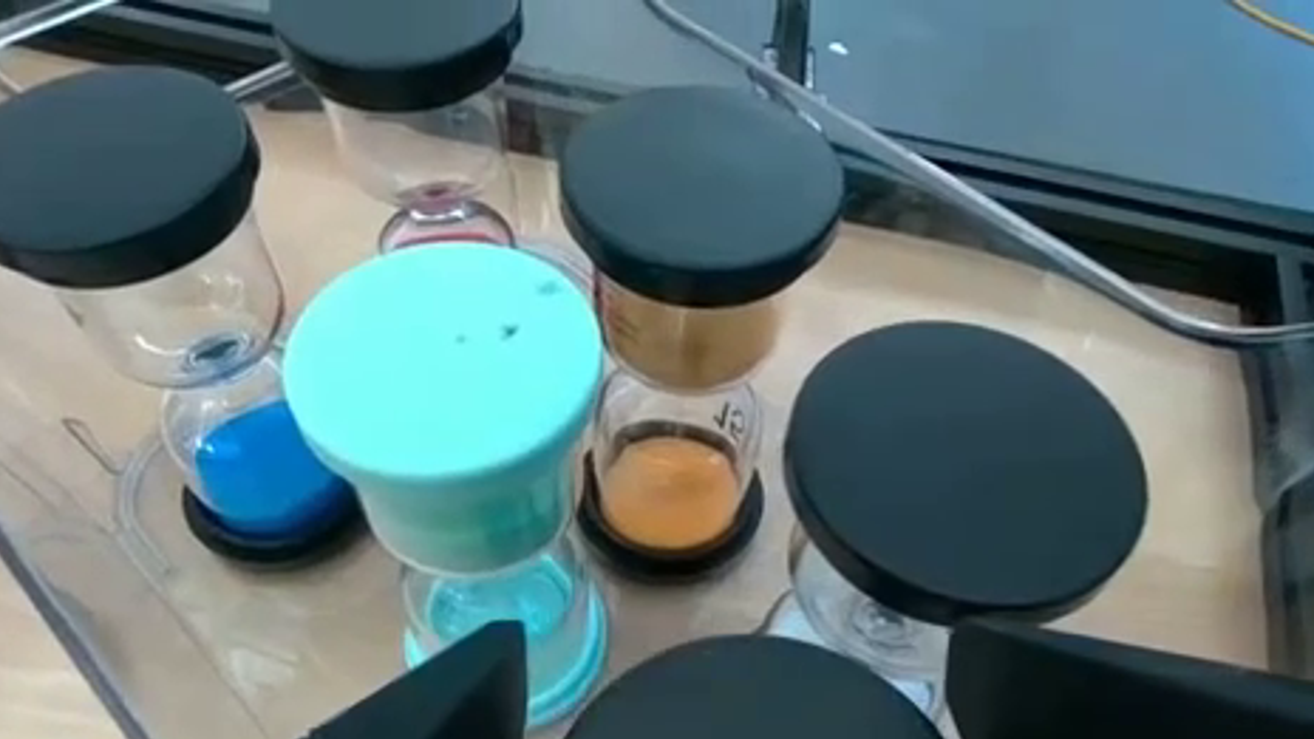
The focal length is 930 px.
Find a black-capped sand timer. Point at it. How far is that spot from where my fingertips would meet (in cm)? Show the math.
Where the fingertips would meet: at (750, 667), depth ≈ 10.9 cm
Black-capped sand timer: at (964, 462), depth ≈ 11.7 cm
Forward = object depth - fingertip depth = 11.7 - 10.9 = 0.8 cm
Right of the fingertips ≈ 2.8 cm
Down from the fingertips ≈ -2.5 cm
Straight-line distance = sqrt(forward^2 + right^2 + down^2) = sqrt(0.8^2 + 2.8^2 + (-2.5)^2) = 3.8 cm
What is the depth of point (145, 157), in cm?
14.4
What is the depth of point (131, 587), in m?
0.216
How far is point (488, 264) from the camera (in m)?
0.135
